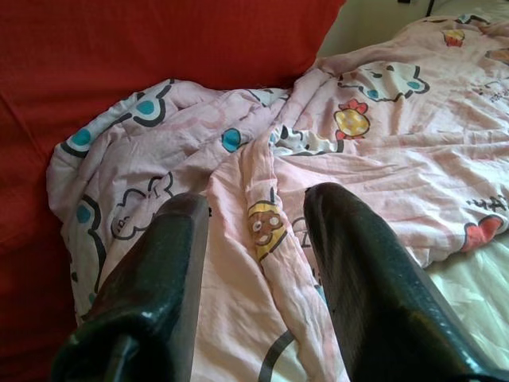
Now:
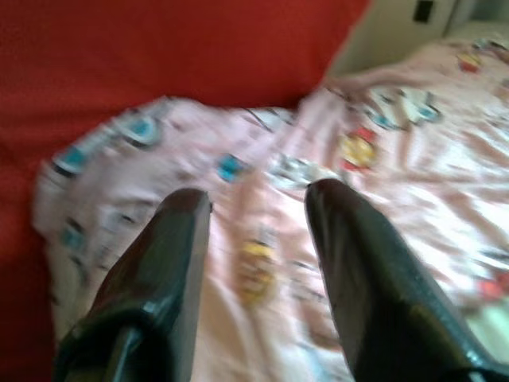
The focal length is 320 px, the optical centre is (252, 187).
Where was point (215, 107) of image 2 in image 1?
[215, 88]
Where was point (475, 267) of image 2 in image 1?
[466, 215]
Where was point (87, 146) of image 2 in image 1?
[95, 127]
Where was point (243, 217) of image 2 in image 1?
[249, 183]
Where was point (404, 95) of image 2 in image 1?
[393, 70]
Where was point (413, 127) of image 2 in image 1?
[403, 99]
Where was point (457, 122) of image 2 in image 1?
[444, 92]
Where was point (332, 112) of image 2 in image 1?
[325, 89]
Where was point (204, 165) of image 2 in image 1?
[209, 139]
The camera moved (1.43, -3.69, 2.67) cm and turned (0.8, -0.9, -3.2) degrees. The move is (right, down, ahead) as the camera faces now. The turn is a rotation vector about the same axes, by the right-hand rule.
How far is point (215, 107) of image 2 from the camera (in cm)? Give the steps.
In image 1: (215, 88)
Lens distortion: small
With the camera's turn undone = (215, 88) rotated by (-0.8, 0.9, 3.2) degrees = (226, 91)
Shift in y = 91 - 107 = -16 px
Pixels from centre = 91 - 187 = -96 px
Depth = (focal length × move down - pixels from centre × move ahead) / shift = (320 × (-3.69) - (-96) × 2.67) / (-16) = (-1180.8 - (-256.32)) / (-16) = -924.48 / (-16) = 57.8 cm
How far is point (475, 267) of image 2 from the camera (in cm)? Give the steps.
In image 1: (466, 215)
Lens distortion: small
With the camera's turn undone = (466, 215) rotated by (-0.8, 0.9, 3.2) degrees = (472, 232)
Shift in y = 232 - 267 = -35 px
Pixels from centre = 232 - 187 = 45 px
Depth = (focal length × move down - pixels from centre × move ahead) / shift = (320 × (-3.69) - 45 × 2.67) / (-35) = (-1180.8 - 120.15) / (-35) = -1300.95 / (-35) = 37.2 cm
